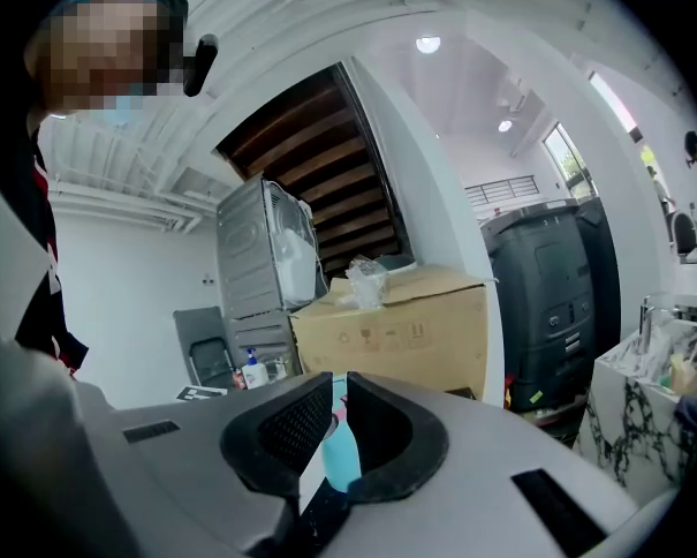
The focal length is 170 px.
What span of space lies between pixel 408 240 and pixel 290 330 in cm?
195.9

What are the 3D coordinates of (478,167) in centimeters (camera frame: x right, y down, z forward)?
(403.0, -345.6, 415.5)

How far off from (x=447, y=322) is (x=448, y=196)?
47.2 cm

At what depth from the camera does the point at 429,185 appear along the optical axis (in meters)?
0.661

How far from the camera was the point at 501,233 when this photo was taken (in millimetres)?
610

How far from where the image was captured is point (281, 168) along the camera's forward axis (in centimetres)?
154.2

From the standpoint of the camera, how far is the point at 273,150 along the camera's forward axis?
1385 mm

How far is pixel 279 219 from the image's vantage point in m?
0.968

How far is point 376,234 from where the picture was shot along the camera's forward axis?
7.341 feet

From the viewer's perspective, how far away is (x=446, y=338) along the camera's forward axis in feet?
1.160

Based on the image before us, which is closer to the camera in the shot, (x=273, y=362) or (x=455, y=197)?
(x=455, y=197)

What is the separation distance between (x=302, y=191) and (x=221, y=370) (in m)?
2.366

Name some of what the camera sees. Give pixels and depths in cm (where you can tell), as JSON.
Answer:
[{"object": "soap bottle", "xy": [252, 368], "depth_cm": 47.6}, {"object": "spray bottle", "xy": [341, 458]}, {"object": "cardboard box", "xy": [402, 323], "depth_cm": 37.9}]

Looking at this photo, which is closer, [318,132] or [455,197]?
[455,197]

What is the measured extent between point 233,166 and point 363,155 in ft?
4.190

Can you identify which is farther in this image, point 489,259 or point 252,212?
point 252,212

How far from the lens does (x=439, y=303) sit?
34.7cm

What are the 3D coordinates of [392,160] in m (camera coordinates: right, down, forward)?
(0.406, -1.088, 1.410)
